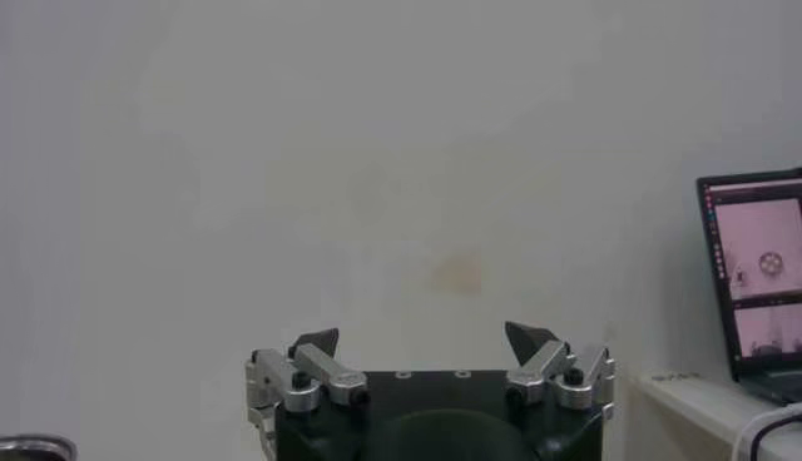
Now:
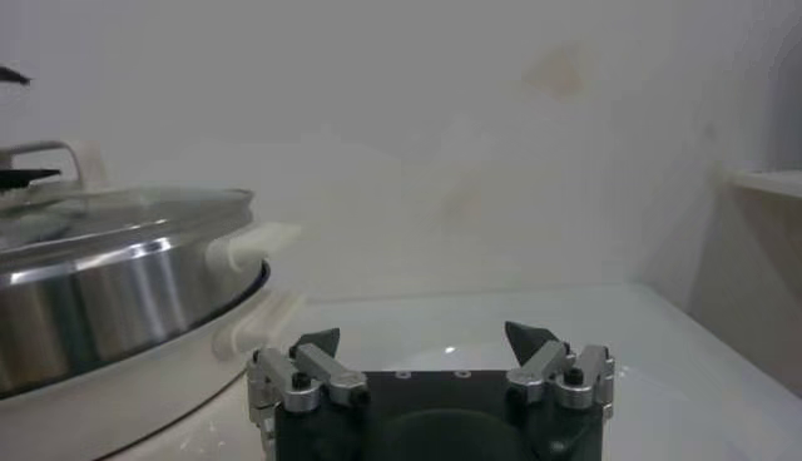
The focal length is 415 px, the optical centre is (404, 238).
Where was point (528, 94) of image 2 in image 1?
[431, 296]
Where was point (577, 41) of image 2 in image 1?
[474, 248]
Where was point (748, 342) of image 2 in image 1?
out of view
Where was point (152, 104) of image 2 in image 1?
[37, 295]
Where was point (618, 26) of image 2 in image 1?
[512, 236]
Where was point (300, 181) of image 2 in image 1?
[192, 380]
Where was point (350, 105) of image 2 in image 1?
[250, 303]
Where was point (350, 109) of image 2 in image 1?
[250, 307]
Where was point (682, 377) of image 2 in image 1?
out of view
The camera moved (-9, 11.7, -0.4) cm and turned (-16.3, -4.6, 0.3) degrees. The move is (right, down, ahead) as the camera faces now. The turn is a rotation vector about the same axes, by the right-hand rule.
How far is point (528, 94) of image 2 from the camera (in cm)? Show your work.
In image 1: (431, 296)
Lens distortion: small
Without the rotation = (431, 296) rotated by (16.3, 4.6, -0.3) degrees = (465, 177)
Parallax in y = 177 − 94 = 83 px
Pixels from centre = 177 − 238 = -61 px
Depth = (focal length × move down − pixels from centre × move ahead) ÷ parallax = (415 × 11.7 − (-61) × (-0.4)) ÷ 83 = (4855.5 − 24.4) ÷ 83 = 4831.1 ÷ 83 = 58.2 cm
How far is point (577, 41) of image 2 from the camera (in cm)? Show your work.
In image 1: (474, 248)
Lens distortion: small
Without the rotation = (474, 248) rotated by (16.3, 4.6, -0.3) degrees = (512, 126)
Parallax in y = 126 − 41 = 85 px
Pixels from centre = 126 − 238 = -112 px
Depth = (focal length × move down − pixels from centre × move ahead) ÷ parallax = (415 × 11.7 − (-112) × (-0.4)) ÷ 85 = (4855.5 − 44.8) ÷ 85 = 4810.7 ÷ 85 = 56.6 cm
